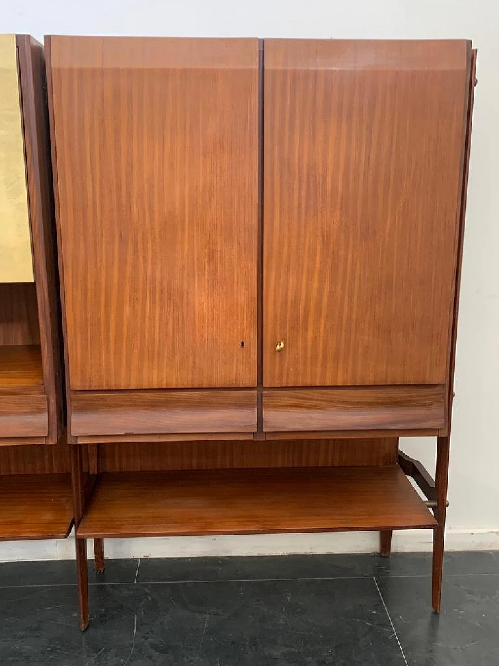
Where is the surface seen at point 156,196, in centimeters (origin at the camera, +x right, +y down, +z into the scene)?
(-25, -36, 146)

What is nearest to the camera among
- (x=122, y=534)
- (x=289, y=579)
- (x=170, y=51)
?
(x=170, y=51)

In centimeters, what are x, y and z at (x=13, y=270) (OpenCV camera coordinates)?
(-63, -17, 147)

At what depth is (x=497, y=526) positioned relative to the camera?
7.25 ft

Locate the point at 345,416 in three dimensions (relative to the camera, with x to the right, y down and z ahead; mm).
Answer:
(280, 243, 1605)

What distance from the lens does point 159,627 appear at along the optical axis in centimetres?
177

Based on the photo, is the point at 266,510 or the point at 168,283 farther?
the point at 266,510

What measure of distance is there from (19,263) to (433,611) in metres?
1.72

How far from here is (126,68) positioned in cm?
138

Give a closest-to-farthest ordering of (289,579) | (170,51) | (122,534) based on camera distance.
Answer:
(170,51) → (122,534) → (289,579)

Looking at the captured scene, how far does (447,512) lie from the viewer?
2.19 meters

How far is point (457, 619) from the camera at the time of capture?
71.6 inches

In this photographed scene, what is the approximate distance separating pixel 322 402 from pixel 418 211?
0.60 metres

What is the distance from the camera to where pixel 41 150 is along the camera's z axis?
1457mm

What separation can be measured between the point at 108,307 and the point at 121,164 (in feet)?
1.25

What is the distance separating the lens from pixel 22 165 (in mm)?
1417

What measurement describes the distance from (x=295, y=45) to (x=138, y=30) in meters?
0.68

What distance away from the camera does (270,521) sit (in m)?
1.73

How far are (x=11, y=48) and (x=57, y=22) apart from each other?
0.53m

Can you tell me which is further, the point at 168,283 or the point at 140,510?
the point at 140,510

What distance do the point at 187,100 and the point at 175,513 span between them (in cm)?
124

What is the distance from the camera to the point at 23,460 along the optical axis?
2.02m

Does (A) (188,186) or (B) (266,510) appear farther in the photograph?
(B) (266,510)
